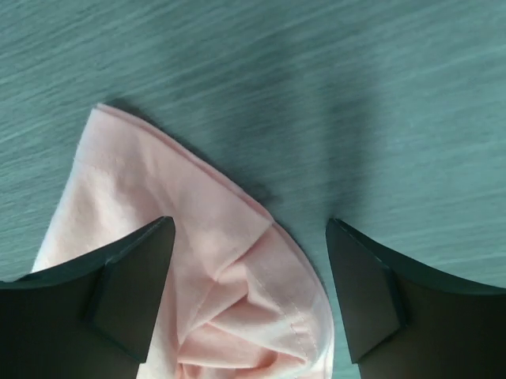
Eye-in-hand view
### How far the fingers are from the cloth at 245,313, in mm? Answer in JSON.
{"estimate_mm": 48}

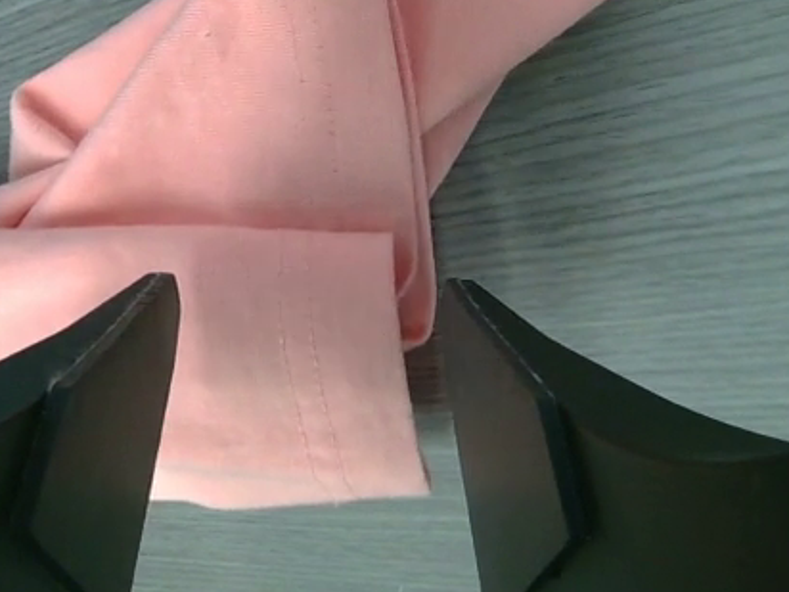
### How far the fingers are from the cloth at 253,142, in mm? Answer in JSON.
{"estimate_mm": 34}

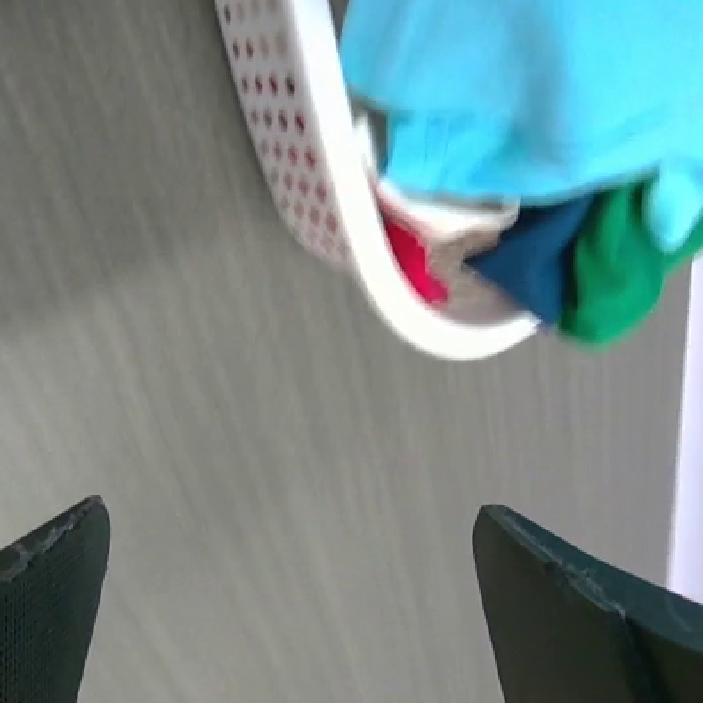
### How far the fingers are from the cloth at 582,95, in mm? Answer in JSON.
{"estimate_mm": 129}

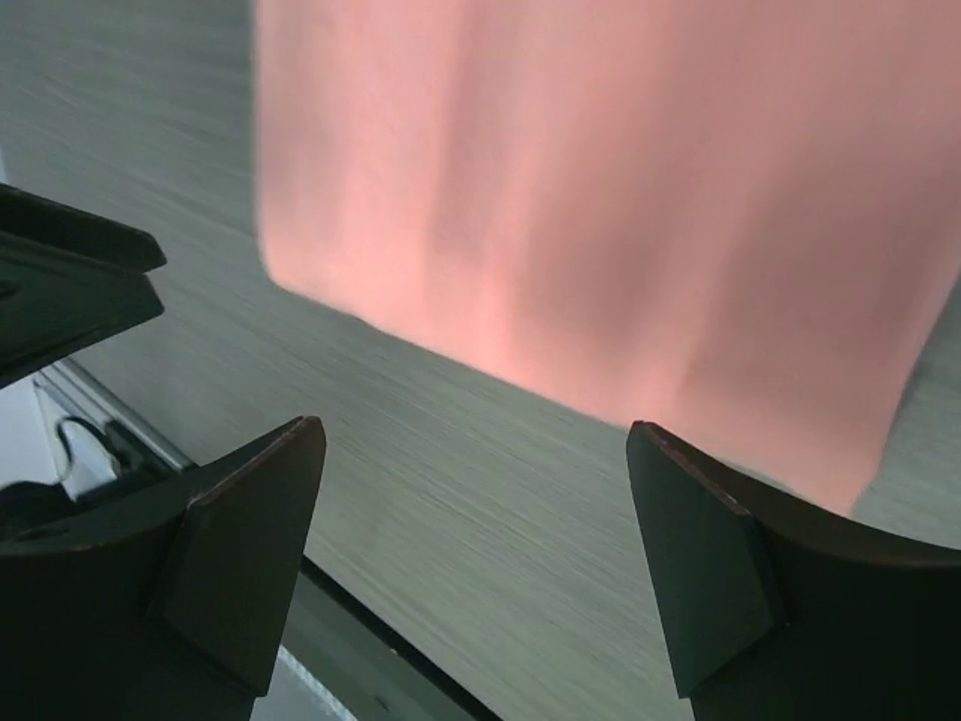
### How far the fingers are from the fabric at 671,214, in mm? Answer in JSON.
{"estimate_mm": 109}

